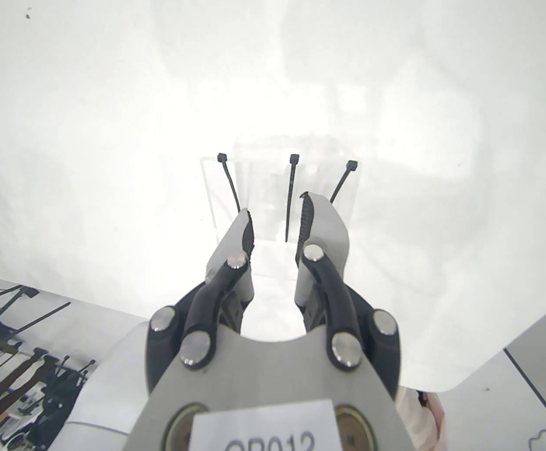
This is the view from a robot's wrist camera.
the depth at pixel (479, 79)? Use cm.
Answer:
9.8 cm.
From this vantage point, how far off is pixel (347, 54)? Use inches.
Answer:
4.1 in.
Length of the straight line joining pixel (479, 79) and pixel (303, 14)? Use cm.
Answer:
10.3 cm.
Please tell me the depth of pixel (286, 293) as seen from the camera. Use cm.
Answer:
22.5 cm.
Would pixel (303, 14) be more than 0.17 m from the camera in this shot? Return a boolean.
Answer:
False
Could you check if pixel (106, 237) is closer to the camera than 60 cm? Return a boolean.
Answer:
True
